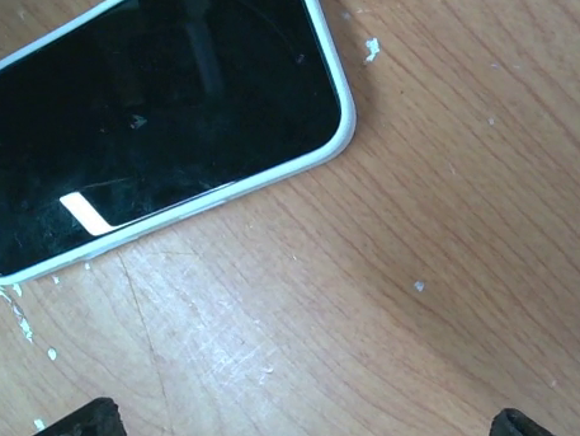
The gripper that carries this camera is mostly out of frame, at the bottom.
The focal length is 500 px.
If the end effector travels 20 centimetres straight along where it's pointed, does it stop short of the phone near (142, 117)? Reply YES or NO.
NO
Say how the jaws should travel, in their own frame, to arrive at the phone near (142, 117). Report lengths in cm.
5.5 centimetres left, 3.7 centimetres up and 9.6 centimetres forward
